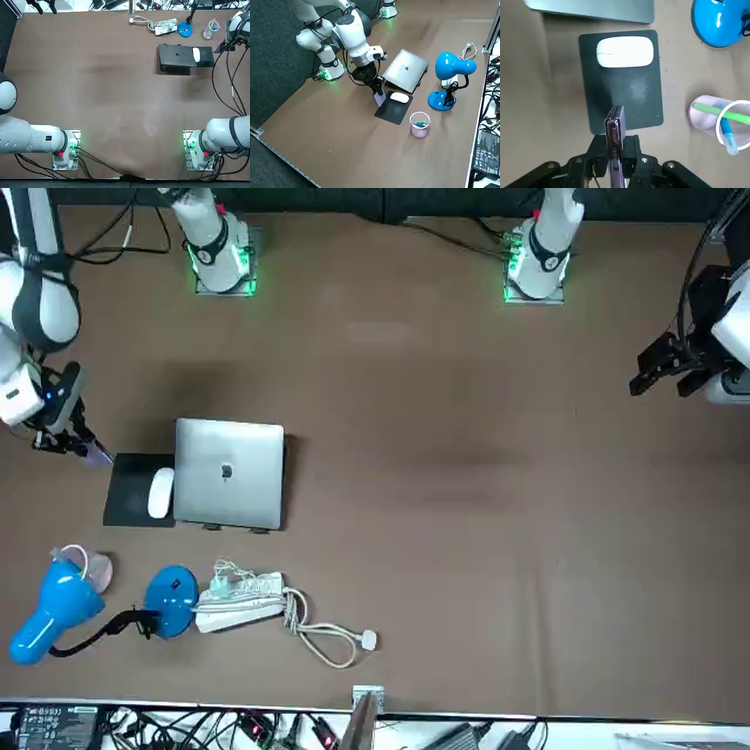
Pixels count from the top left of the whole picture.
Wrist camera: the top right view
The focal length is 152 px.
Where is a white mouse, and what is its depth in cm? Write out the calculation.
Location: (624, 51)
Opposite edges: (596, 53), (653, 50)
Apparent size = sqrt((653 - 596)^2 + (53 - 50)^2) = 57 px
Physical size: about 11.4 cm
Distance = focal length * physical size / apparent size = 152 * 11.4 / 57 = 30.4 cm
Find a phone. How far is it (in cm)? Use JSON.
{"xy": [616, 125], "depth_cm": 12.0}
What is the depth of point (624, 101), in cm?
32.6
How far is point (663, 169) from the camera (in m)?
0.097
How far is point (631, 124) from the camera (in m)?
0.334
